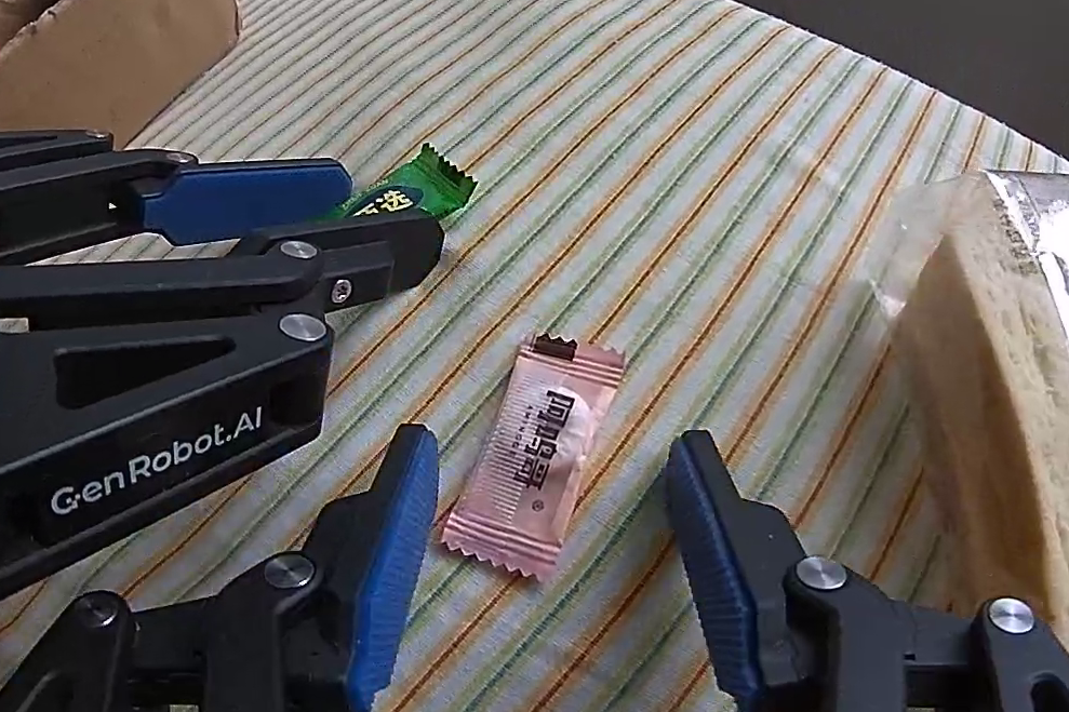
the cardboard box at (106, 7)–the pink snack packet at (508, 519) distance: 19 cm
the pink snack packet at (508, 519) width estimate: 2 cm
the cardboard box camera depth: 16 cm
the pink snack packet at (508, 519) distance from lens: 12 cm
